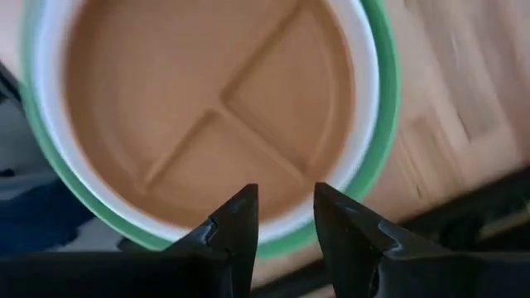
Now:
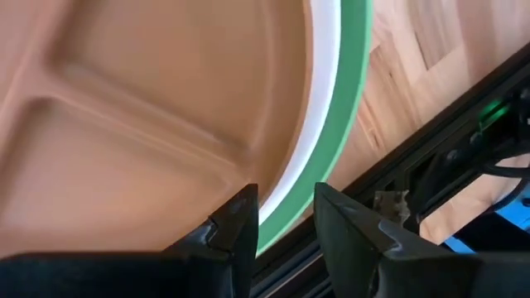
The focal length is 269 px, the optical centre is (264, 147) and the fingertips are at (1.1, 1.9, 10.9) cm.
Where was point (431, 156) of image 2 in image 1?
[470, 213]
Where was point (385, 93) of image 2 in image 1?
[428, 154]
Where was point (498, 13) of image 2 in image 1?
out of view
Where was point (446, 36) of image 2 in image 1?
[487, 115]
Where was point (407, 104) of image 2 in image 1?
[450, 167]
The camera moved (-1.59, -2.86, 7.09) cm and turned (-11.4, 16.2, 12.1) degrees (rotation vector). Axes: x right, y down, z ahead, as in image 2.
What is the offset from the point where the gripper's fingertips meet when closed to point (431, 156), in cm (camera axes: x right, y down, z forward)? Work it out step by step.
In image 1: (470, 213)
Lens distortion: small
With the camera's turn undone = (470, 213) rotated by (11.4, -16.2, -12.1) degrees = (369, 123)
Shift in x = 369 - 431 = -62 px
Pixels from centre = 369 - 264 = 105 px
Depth = (focal length × move right - pixels from centre × move ahead) / shift = (269 × (-1.59) - 105 × 7.09) / (-62) = (-427.71 - 744.45) / (-62) = -1172.16 / (-62) = 18.9 cm
Right of the camera ≈ 11.9 cm
Down from the camera ≈ 0.6 cm
Offset = (right, down, depth) - fingertips = (11.9, 0.6, 18.9) - (1.1, 1.9, 10.9) = (10.8, -1.3, 8.0) cm
If I closed now, would that point be between the fingertips? no
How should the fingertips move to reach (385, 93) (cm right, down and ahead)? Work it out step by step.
In image 1: (428, 154)
Lens distortion: small
With the camera's turn undone = (428, 154) rotated by (11.4, -16.2, -12.1) degrees = (333, 78)
Shift in x = 333 - 385 = -52 px
Pixels from centre = 333 - 264 = 69 px
Depth = (focal length × move right - pixels from centre × move ahead) / shift = (269 × (-1.59) - 69 × 7.09) / (-52) = (-427.71 - 489.21) / (-52) = -916.92 / (-52) = 17.6 cm
Right of the camera = (x - centre x) × depth / focal length = (385 - 264) × 17.6 / 269 = 7.9 cm
Down from the camera = (y - centre y) × depth / focal length = (93 - 147) × 17.6 / 269 = -3.5 cm
Offset = (right, down, depth) - fingertips = (7.9, -3.5, 17.6) - (1.1, 1.9, 10.9) = (6.8, -5.4, 6.7) cm
If I closed now, would that point be between the fingertips? no
